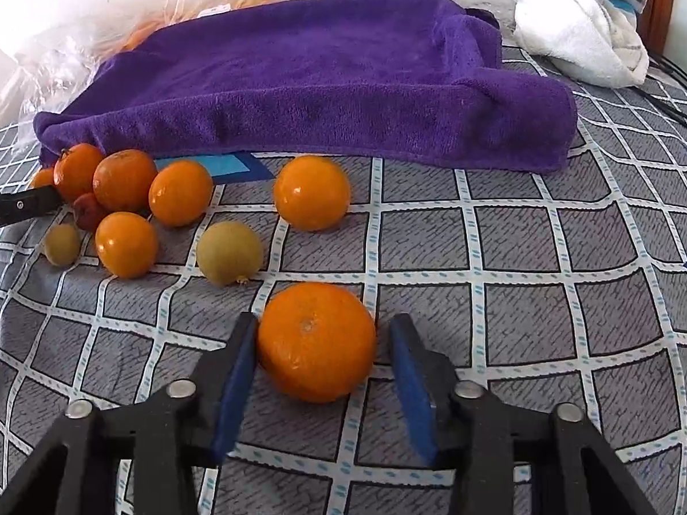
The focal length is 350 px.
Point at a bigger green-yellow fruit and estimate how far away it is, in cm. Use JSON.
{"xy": [230, 253], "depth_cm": 13.7}
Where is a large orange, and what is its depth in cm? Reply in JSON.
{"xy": [316, 341], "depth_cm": 9.8}
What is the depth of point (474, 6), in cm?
31.2
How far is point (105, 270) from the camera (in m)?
0.164
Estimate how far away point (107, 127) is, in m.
0.205
